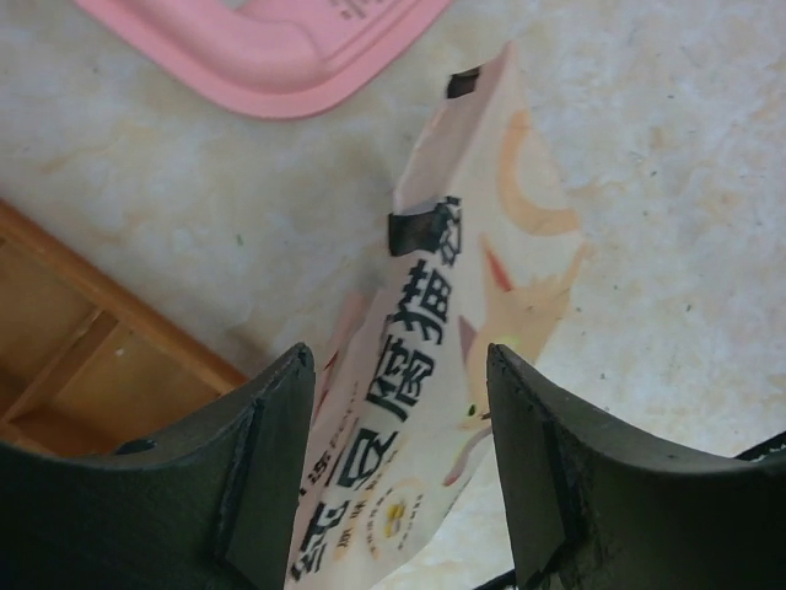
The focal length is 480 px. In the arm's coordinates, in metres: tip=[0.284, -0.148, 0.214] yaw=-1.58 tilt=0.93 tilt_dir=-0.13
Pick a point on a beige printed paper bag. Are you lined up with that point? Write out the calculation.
Beige printed paper bag: pixel (484, 240)
Where the gripper would land if it went straight down: (392, 352)
Error right in the picture: about 0.044 m
Error up in the picture: about 0.046 m
Picture right, in the arm's axes = (cos(yaw), sin(yaw)) = (cos(-1.58), sin(-1.58)) = (-0.009, -1.000)
Picture up, in the arm's axes = (-sin(yaw), cos(yaw)) = (1.000, -0.009)
Move = error right * picture right + error up * picture up = 0.044 * (-0.009, -1.000) + 0.046 * (1.000, -0.009) = (0.046, -0.044) m
Goal = tip + move = (0.284, -0.148) + (0.046, -0.044) = (0.330, -0.192) m
Distance to move = sqrt(0.046^2 + (-0.044)^2) = 0.064 m
Lined up (within 0.02 m)? 0.064 >= 0.02, so no
